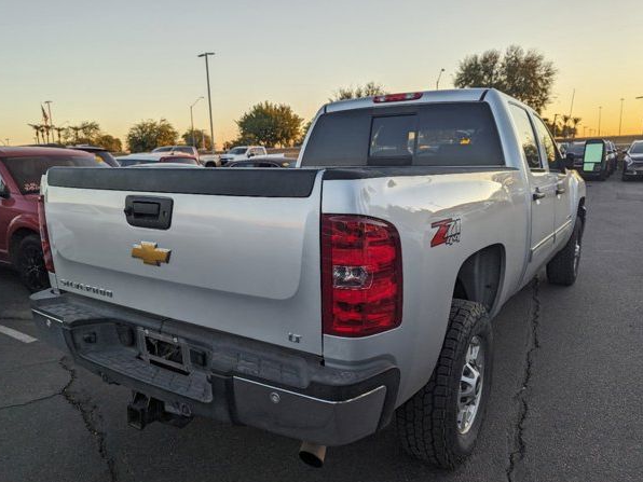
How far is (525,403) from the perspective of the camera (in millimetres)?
3129

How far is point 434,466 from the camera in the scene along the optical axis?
2475mm

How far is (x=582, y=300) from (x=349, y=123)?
3.12 m

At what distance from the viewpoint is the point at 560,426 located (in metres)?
2.86

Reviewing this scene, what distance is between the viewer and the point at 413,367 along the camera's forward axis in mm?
1997

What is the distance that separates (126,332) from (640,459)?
8.79ft

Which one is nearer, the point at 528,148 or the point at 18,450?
the point at 18,450

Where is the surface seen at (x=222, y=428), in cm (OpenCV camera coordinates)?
(-59, 111, 292)

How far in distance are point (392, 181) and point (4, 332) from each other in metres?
4.30

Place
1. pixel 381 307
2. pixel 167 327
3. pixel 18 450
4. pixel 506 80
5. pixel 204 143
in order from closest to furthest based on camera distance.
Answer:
pixel 381 307, pixel 167 327, pixel 18 450, pixel 506 80, pixel 204 143

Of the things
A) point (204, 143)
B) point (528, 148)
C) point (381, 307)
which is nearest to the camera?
point (381, 307)

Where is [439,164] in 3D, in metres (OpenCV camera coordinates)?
(0.90, -0.59, 3.76)

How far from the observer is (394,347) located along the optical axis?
1.89 metres

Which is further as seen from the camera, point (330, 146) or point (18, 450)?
point (330, 146)

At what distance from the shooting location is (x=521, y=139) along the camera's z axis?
3.72 meters

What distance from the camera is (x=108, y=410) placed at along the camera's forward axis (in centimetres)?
310

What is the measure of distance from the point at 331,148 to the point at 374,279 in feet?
9.07

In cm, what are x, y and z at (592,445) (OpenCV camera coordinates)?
(146, 110, 266)

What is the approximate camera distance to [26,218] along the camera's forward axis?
5.54 meters

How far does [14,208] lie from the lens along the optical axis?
5.68m

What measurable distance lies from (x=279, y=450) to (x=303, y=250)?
145 centimetres

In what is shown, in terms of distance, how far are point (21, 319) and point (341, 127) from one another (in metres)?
3.69

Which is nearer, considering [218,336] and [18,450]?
[218,336]
